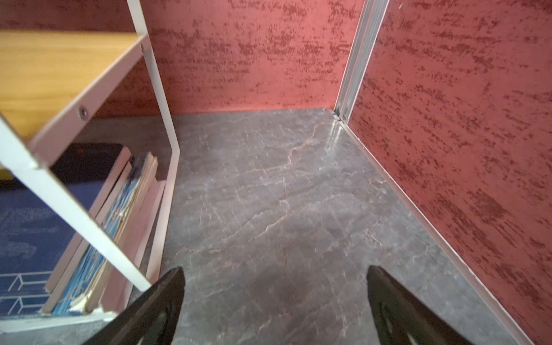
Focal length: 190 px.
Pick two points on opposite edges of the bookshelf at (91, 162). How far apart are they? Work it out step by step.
Actual span ≈ 22.1 cm
Edges: (59, 32), (117, 268)
Span in the image = √((117 − 59)² + (268 − 32)²) = 243 px
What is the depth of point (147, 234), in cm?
22.1
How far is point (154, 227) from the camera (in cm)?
23.3
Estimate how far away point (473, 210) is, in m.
0.266
